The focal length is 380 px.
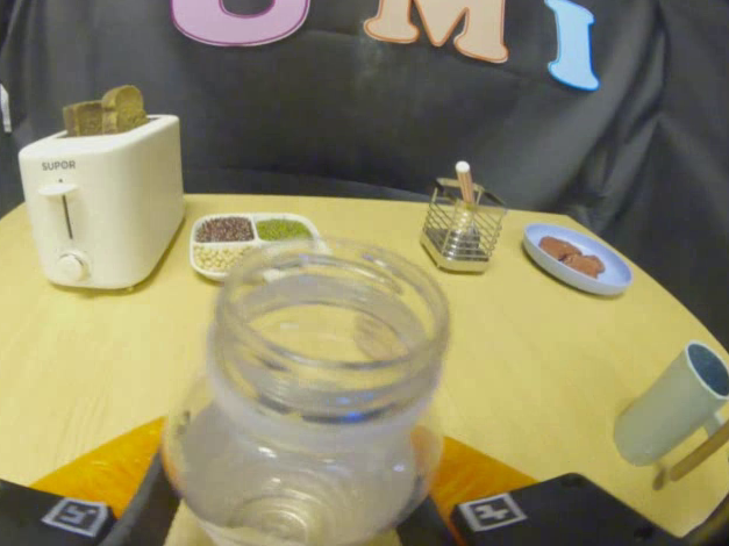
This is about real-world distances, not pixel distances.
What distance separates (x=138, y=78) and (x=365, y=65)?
1.379 ft

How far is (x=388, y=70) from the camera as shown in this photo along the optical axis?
2.079 feet

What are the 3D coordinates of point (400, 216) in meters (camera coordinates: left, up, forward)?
(-0.058, 0.099, 0.585)

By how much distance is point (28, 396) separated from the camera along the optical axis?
0.554 ft

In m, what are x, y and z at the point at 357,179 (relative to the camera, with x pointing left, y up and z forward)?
(0.009, 0.216, 0.753)

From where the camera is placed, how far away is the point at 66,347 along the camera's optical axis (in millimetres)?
220

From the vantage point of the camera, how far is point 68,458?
0.475ft

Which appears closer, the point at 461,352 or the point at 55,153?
the point at 55,153

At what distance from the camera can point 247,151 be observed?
66.5 centimetres

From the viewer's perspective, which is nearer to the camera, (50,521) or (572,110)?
(50,521)

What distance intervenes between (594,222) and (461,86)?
0.58 metres

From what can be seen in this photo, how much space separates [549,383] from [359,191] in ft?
1.92

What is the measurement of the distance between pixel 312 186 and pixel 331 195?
47 millimetres

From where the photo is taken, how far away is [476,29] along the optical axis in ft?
2.01

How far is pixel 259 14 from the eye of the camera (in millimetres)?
514

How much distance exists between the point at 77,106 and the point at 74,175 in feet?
0.38

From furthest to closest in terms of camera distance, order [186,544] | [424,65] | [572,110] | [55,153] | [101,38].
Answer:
[572,110] → [424,65] → [101,38] → [55,153] → [186,544]

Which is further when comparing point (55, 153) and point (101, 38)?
point (101, 38)

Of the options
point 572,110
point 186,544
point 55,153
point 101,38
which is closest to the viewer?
point 186,544

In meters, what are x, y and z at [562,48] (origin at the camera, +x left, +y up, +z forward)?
(-0.517, 0.605, 0.670)

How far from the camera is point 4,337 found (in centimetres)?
20.2

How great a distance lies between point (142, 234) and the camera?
0.29 meters

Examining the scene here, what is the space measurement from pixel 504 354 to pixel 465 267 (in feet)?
0.50
